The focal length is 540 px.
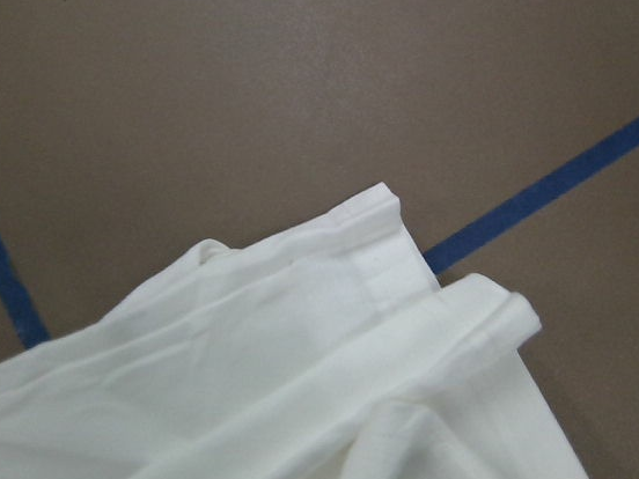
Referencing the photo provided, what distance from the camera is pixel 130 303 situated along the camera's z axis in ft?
0.650

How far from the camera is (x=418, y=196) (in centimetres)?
21.0

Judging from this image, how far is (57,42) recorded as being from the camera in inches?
9.27

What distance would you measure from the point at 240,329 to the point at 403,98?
114 mm

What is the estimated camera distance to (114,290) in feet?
0.680

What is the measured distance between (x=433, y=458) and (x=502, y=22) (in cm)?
17.9

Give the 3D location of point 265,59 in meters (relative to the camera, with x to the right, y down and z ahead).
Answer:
(-0.023, -0.077, 0.229)

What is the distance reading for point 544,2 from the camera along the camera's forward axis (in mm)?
230

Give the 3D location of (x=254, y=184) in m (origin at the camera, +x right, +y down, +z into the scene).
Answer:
(-0.026, -0.022, 0.215)

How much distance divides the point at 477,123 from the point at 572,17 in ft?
0.221

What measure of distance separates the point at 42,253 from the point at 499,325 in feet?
0.573

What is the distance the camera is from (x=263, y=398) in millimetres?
190

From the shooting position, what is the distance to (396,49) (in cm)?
22.7

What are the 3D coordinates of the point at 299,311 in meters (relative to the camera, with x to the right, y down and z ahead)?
(-0.007, 0.026, 0.197)

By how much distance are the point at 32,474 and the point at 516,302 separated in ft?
0.583

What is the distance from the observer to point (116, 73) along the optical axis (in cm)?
23.0

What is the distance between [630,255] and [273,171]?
14.2 centimetres

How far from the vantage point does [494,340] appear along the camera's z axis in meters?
0.185

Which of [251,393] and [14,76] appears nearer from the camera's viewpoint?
[251,393]

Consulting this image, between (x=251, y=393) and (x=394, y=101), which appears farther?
(x=394, y=101)

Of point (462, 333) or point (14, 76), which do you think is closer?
point (462, 333)
